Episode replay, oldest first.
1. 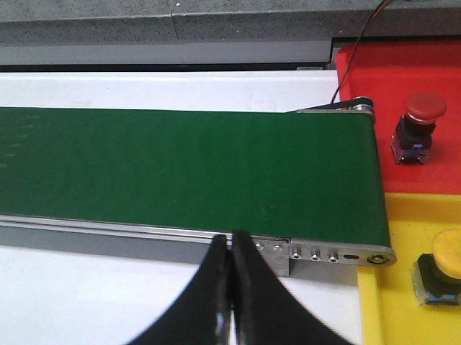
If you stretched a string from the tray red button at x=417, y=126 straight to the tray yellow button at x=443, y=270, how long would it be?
The distance of the tray red button at x=417, y=126 from the tray yellow button at x=443, y=270 is about 6.2 in.
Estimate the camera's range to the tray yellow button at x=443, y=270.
The range from the camera to the tray yellow button at x=443, y=270 is 10.1 in.
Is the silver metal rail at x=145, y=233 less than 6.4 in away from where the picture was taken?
no
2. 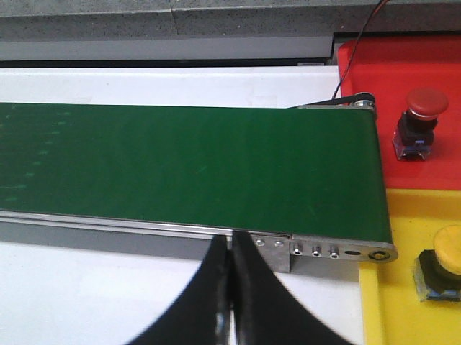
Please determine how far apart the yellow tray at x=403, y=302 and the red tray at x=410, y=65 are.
The estimated distance from the red tray at x=410, y=65 to the yellow tray at x=403, y=302 is 13.2 in.
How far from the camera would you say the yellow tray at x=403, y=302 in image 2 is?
From the lens, the yellow tray at x=403, y=302 in image 2 is about 12.1 in away.
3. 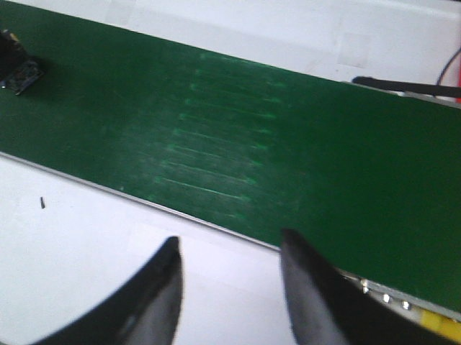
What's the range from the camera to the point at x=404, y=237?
Relative to the camera, the point at x=404, y=237 sits at a depth of 10.3 in.
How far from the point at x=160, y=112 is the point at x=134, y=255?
Straight-line distance, the point at x=134, y=255 to the point at x=160, y=112: 5.7 in.
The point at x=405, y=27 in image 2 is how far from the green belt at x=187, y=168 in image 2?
The real-world distance between the green belt at x=187, y=168 in image 2 and the point at x=405, y=27 in image 2 is approximately 13.5 in.
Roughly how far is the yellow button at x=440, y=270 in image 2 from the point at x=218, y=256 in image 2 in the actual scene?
Measured point to point, the yellow button at x=440, y=270 in image 2 and the point at x=218, y=256 in image 2 are 9.6 in apart.
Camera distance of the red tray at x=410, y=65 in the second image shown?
The range from the camera to the red tray at x=410, y=65 in the second image shown is 19.6 in.
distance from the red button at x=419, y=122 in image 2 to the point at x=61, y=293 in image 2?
The point at x=61, y=293 in image 2 lies at a distance from the red button at x=419, y=122 in image 2 of about 15.5 in.
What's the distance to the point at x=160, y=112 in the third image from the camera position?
The distance between the camera and the point at x=160, y=112 in the third image comes out to 12.3 in.
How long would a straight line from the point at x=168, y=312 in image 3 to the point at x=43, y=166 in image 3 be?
A string stretched from the point at x=168, y=312 in image 3 to the point at x=43, y=166 in image 3 would measure 10.3 in.
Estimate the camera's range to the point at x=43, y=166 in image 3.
The distance between the lens and the point at x=43, y=166 in image 3 is 12.1 in.
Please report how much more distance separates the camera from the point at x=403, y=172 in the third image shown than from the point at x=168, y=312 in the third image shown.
Along the optical axis, the point at x=403, y=172 in the third image shown is offset behind the point at x=168, y=312 in the third image shown by 7.2 in.
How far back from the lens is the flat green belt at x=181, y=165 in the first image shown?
Measured from the camera, the flat green belt at x=181, y=165 in the first image shown is 13.7 in away.
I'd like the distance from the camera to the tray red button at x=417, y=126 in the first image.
The tray red button at x=417, y=126 in the first image sits 14.2 in from the camera.
